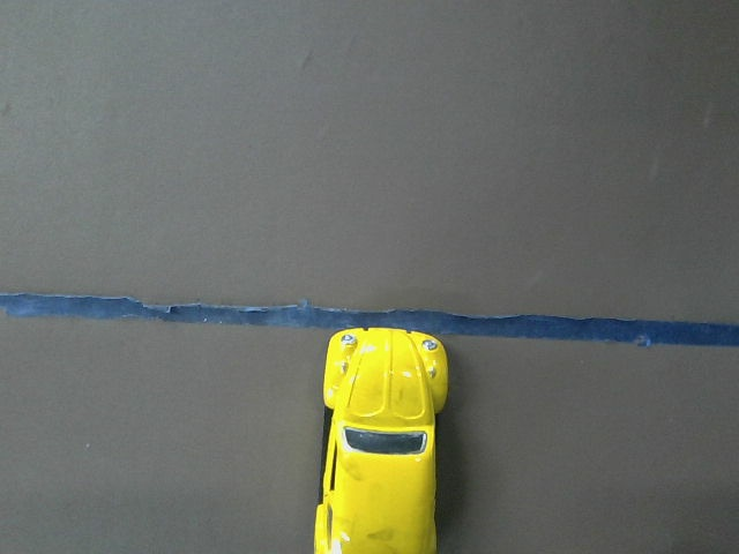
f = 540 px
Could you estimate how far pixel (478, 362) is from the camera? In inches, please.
It's 8.9 in away.
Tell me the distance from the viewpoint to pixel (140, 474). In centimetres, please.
Close to 22.0 cm.
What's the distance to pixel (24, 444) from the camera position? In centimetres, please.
21.9 cm or so.
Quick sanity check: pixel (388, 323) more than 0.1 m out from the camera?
yes
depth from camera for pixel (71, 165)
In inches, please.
I'd say 8.8 in.
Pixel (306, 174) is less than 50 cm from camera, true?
yes
